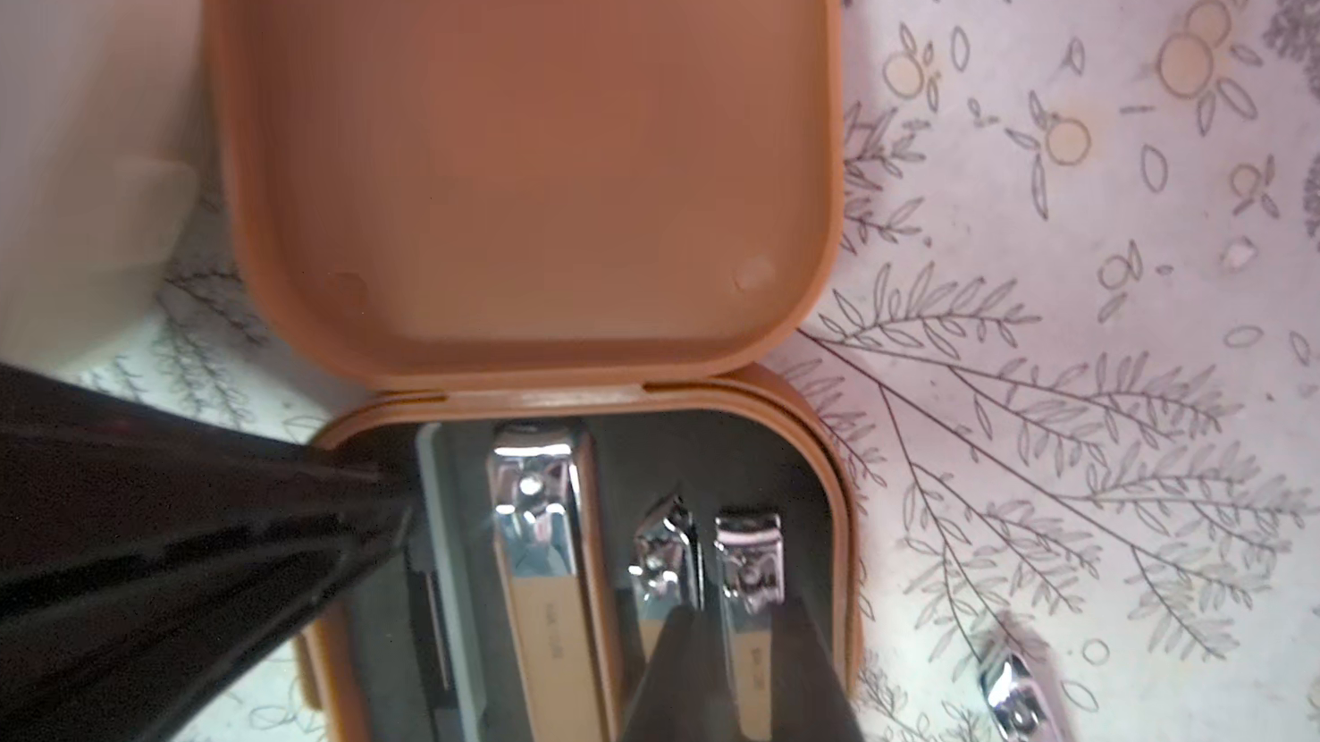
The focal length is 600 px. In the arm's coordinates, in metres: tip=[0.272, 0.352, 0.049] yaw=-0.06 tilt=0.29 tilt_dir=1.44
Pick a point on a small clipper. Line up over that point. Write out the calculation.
Small clipper: at (747, 533)
Going straight down, the gripper lands at: (736, 558)
Offset right in the image ≈ 0.002 m
Offset up in the image ≈ 0.004 m
Image right, in the arm's axes = (cos(yaw), sin(yaw)) = (cos(-0.06), sin(-0.06)) = (0.998, -0.060)
Image up, in the arm's axes = (-sin(yaw), cos(yaw)) = (0.060, 0.998)
Move = offset right × image right + offset up × image up = 0.002 × (0.998, -0.060) + 0.004 × (0.060, 0.998) = (0.002, 0.004) m
Target = tip + move = (0.272, 0.352) + (0.002, 0.004) = (0.274, 0.356) m
Distance to move = √(0.002² + 0.004²) = 0.004 m
Lined up before moving (within 0.02 m)? 0.004 < 0.02, so yes
